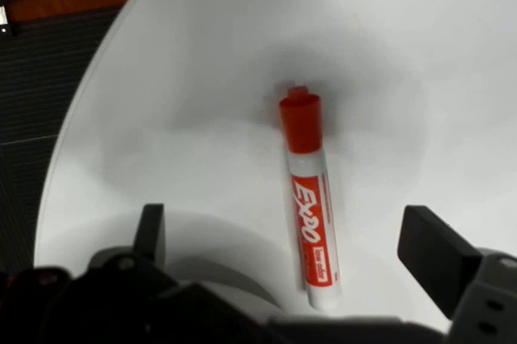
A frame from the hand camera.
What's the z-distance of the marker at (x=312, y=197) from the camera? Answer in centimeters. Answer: Around 20.7cm.
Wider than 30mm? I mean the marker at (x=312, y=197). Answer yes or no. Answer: no
